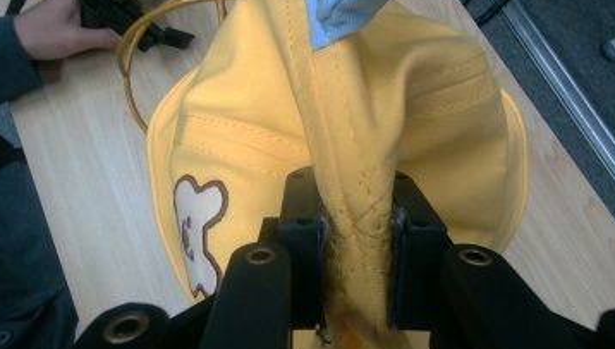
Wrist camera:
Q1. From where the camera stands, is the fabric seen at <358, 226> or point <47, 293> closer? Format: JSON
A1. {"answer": "fabric seen at <358, 226>"}

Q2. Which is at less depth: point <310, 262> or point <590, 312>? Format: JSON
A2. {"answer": "point <310, 262>"}

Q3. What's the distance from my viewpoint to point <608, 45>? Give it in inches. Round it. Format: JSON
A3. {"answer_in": 47}

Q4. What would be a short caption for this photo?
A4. Black gripper pinching a yellow fabric item

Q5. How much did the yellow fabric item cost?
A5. The photo doesn't show its price, so I can't tell.

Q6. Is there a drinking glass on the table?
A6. No, none is visible.

